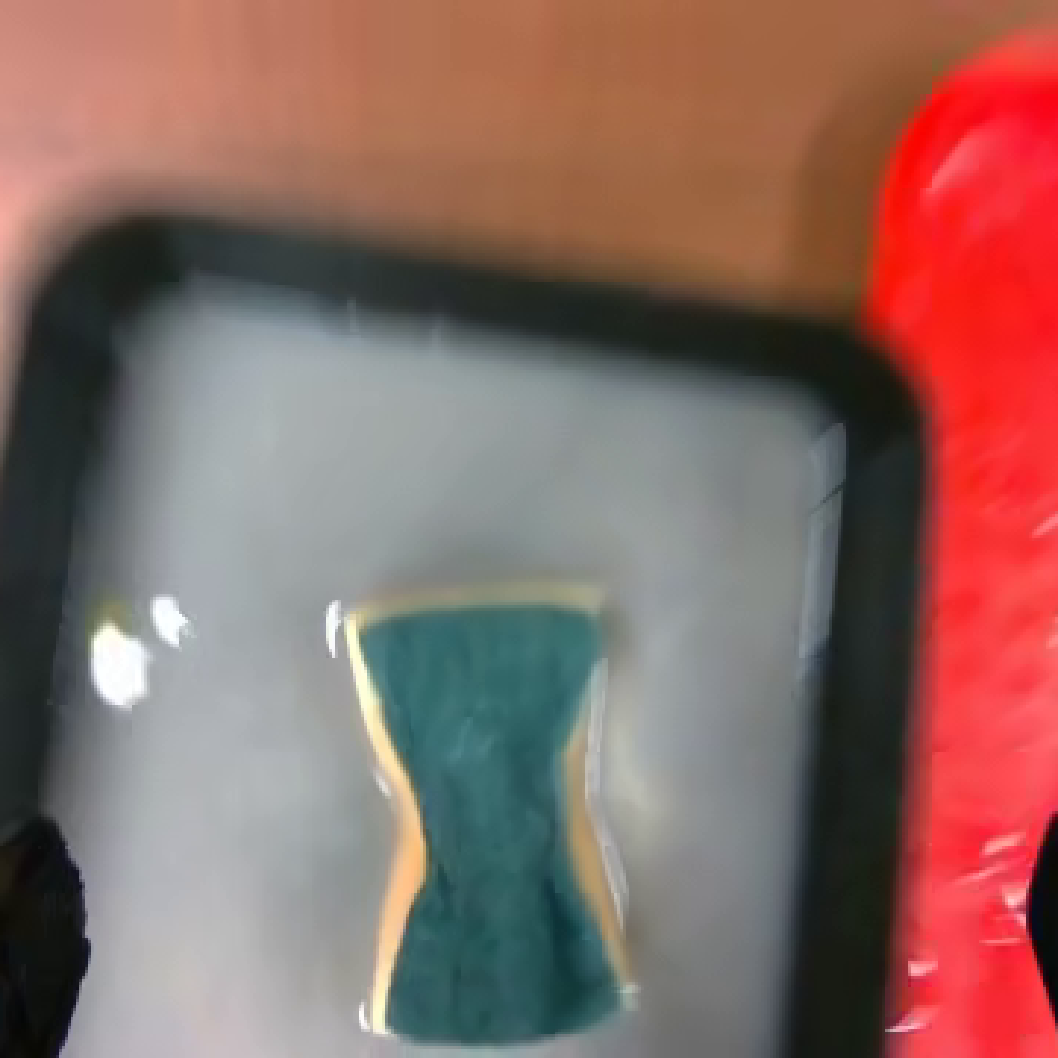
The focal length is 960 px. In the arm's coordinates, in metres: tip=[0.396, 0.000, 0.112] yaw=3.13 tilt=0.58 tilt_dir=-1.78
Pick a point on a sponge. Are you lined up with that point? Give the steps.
Sponge: at (483, 809)
Where the gripper would land: (492, 754)
Error right in the image ≈ -0.001 m
Error up in the image ≈ -0.011 m
Image right, in the arm's axes = (cos(yaw), sin(yaw)) = (cos(3.13), sin(3.13)) = (-1.000, 0.012)
Image up, in the arm's axes = (-sin(yaw), cos(yaw)) = (-0.012, -1.000)
Move = error right · image right + error up · image up = -0.001 · (-1.000, 0.012) + (-0.011) · (-0.012, -1.000) = (0.001, 0.011) m
Target = tip + move = (0.396, 0.000) + (0.001, 0.011) = (0.397, 0.011) m
Distance to move = √(0.001² + 0.011²) = 0.011 m
Lined up (within 0.02 m)? 0.011 < 0.02, so yes
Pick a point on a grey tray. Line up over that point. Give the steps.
Grey tray: at (880, 589)
Where the gripper would land: (492, 754)
Error right in the image ≈ 0.087 m
Error up in the image ≈ 0.034 m
Image right, in the arm's axes = (cos(yaw), sin(yaw)) = (cos(3.13), sin(3.13)) = (-1.000, 0.012)
Image up, in the arm's axes = (-sin(yaw), cos(yaw)) = (-0.012, -1.000)
Move = error right · image right + error up · image up = 0.087 · (-1.000, 0.012) + 0.034 · (-0.012, -1.000) = (-0.087, -0.033) m
Target = tip + move = (0.396, 0.000) + (-0.087, -0.033) = (0.309, -0.033) m
Distance to move = √((-0.087)² + (-0.033)²) = 0.093 m
Lined up before moving (within 0.02 m)? 0.093 ≥ 0.02, so no
